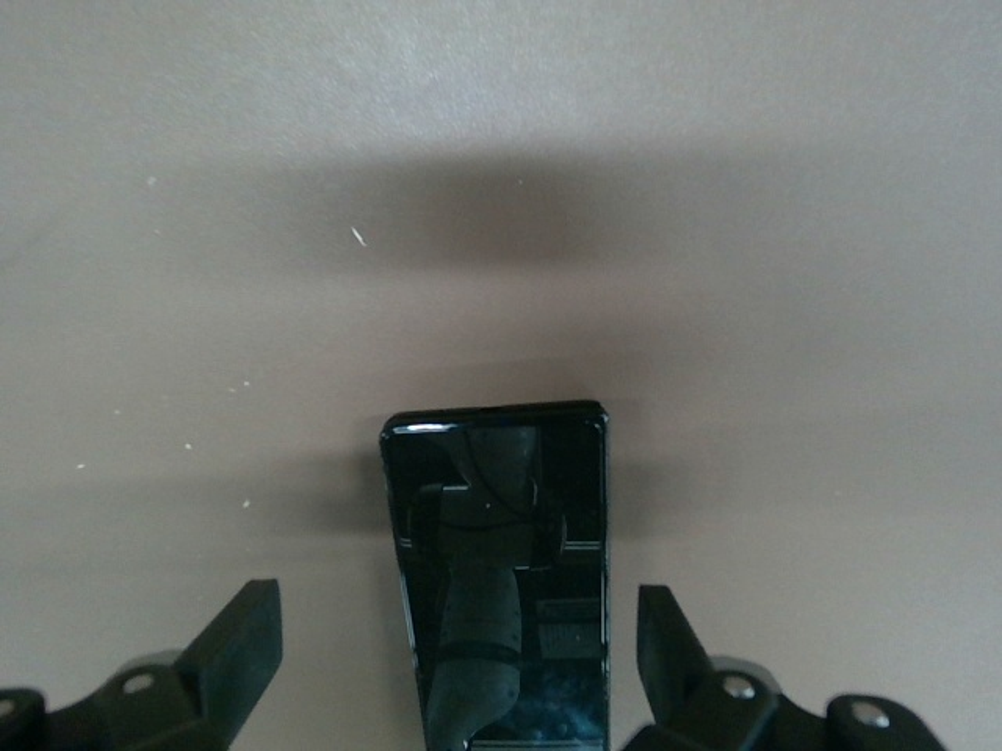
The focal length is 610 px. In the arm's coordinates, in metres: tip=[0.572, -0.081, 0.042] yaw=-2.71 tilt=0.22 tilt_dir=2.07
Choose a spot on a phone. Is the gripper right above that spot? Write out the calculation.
Phone: at (501, 581)
Going straight down, the gripper lands at: (469, 521)
Error right in the image ≈ 0.010 m
Error up in the image ≈ -0.023 m
Image right, in the arm's axes = (cos(yaw), sin(yaw)) = (cos(-2.71), sin(-2.71)) = (-0.908, -0.418)
Image up, in the arm's axes = (-sin(yaw), cos(yaw)) = (0.418, -0.908)
Move = error right * image right + error up * image up = 0.010 * (-0.908, -0.418) + (-0.023) * (0.418, -0.908) = (-0.019, 0.017) m
Target = tip + move = (0.572, -0.081) + (-0.019, 0.017) = (0.553, -0.064) m
Distance to move = sqrt((-0.019)^2 + 0.017^2) = 0.025 m
Lined up (within 0.02 m)? 0.025 >= 0.02, so no
